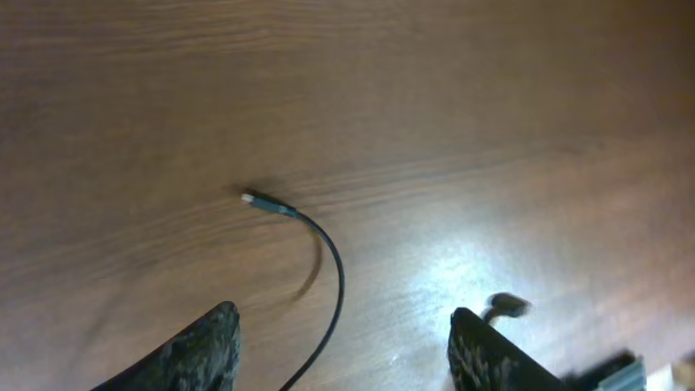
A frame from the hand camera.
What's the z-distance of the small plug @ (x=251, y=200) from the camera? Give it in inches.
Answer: 13.6in
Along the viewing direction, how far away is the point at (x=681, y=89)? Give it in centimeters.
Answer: 55.9cm
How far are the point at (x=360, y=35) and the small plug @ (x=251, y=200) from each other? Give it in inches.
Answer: 7.7in
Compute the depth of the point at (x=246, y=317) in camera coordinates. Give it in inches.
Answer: 14.1in
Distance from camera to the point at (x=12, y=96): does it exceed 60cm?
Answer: no
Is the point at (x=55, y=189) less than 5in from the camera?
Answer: no
